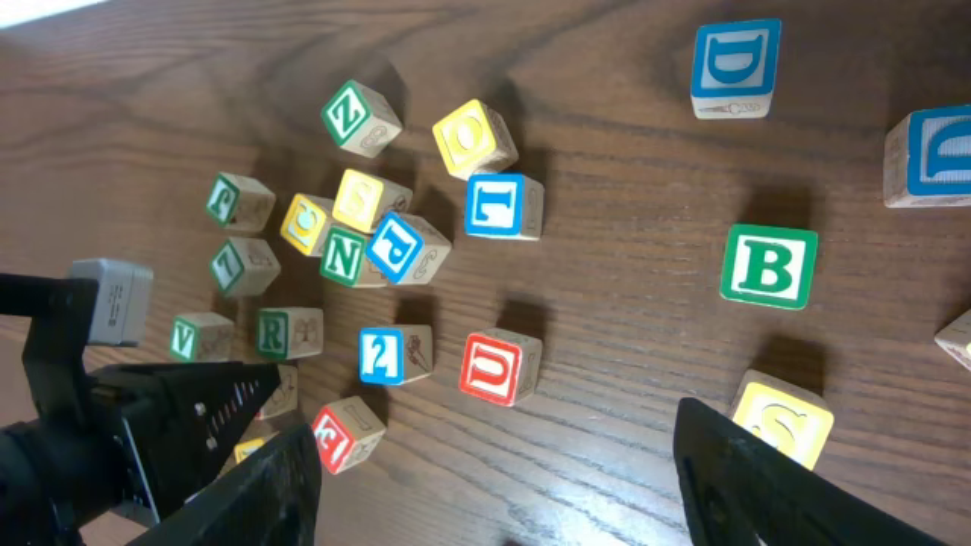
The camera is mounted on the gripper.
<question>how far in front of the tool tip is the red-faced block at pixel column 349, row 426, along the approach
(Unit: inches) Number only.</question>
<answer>5.9</answer>
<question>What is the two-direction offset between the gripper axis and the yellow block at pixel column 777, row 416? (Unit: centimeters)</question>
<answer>11.2 right and 5.6 down</answer>
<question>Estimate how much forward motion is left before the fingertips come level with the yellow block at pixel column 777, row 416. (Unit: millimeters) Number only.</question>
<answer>75</answer>
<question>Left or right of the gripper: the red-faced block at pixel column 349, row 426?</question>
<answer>left</answer>
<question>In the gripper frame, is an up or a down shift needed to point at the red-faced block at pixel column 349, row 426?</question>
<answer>down</answer>
